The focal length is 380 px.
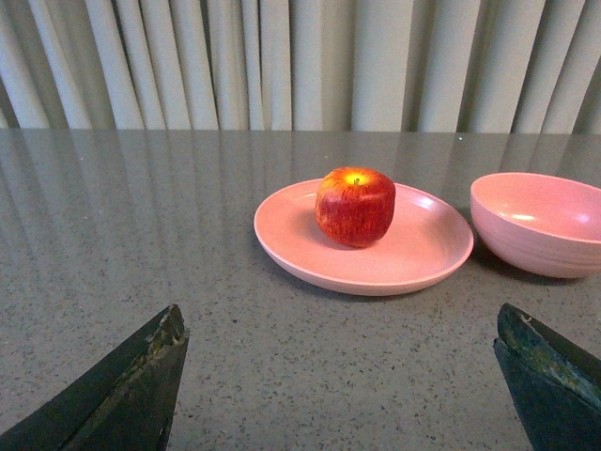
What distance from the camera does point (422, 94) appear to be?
2.407ft

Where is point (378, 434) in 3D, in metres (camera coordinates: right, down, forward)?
(0.041, 0.107, 0.195)

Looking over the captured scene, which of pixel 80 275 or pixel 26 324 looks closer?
pixel 26 324

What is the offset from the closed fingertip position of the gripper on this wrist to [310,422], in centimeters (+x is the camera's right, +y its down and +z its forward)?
(-0.4, 8.2, 9.9)

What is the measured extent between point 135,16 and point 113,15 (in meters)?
0.040

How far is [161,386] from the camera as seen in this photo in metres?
0.084

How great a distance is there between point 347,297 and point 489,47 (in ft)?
2.016

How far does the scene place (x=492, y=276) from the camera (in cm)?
32.0

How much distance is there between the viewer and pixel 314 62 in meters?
0.659

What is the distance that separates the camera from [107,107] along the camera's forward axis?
72.0 cm

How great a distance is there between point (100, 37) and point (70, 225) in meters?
0.415

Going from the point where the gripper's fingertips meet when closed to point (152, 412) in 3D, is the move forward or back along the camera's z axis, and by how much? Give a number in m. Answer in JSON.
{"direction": "back", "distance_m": 0.020}

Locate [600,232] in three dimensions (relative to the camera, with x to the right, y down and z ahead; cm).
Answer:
(27.3, 0.1, 33.8)

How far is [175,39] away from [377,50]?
352mm

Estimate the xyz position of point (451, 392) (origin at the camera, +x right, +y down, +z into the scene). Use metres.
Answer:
(0.089, 0.095, 0.218)

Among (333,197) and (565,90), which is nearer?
(333,197)

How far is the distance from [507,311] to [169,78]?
2.308 feet

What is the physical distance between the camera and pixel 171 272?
317 mm

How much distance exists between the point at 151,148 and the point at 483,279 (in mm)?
529

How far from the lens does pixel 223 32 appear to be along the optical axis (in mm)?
621

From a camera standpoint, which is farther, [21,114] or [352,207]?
[21,114]

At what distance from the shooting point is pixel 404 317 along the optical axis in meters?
0.274

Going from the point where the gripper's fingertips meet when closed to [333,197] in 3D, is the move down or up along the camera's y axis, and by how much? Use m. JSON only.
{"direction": "up", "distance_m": 0.049}

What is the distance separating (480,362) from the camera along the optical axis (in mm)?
238

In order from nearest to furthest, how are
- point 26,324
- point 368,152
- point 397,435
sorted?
point 397,435 → point 26,324 → point 368,152

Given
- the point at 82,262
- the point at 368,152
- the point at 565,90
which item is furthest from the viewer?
the point at 565,90

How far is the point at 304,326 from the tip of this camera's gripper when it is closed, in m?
0.168
